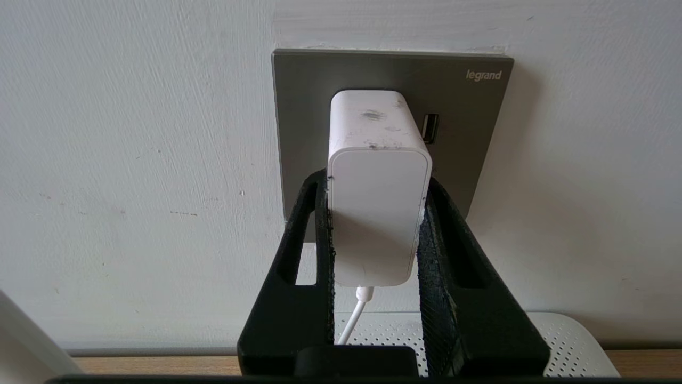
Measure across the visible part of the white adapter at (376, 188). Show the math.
Physical size ≈ 3.0 cm
Edge pixels: (327, 188), (427, 188)
Size in pixels = 427 − 327 = 100 px
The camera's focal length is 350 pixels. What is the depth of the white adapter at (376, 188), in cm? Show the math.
Depth = focal length × physical size / size in pixels = 350 × 3.0 / 100 = 10.5 cm
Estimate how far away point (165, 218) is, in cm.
17.6
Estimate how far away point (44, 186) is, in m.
0.164
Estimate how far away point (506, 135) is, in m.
0.151
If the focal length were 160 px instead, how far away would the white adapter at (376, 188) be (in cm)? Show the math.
Depth = focal length × physical size / size in pixels = 160 × 3.0 / 100 = 4.8 cm
